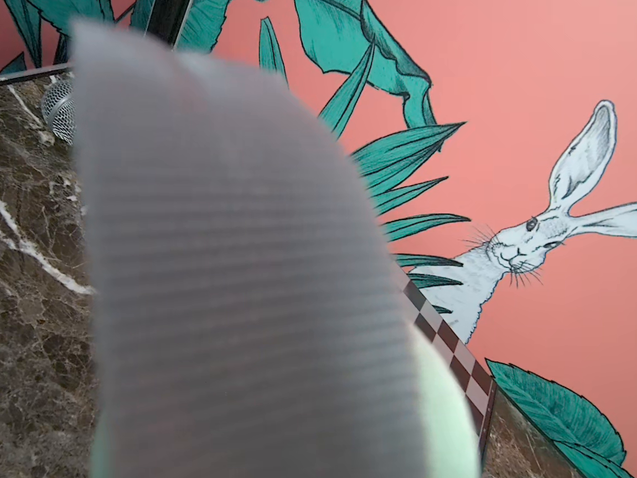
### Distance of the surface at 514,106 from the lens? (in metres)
around 0.433 metres

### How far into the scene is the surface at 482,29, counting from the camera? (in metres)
around 0.412 metres

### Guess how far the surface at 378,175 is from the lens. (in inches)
around 20.6 inches

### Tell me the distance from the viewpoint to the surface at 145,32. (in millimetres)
around 513 millimetres

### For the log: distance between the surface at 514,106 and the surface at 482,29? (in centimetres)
around 8.4 centimetres

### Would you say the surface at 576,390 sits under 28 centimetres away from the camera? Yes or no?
no

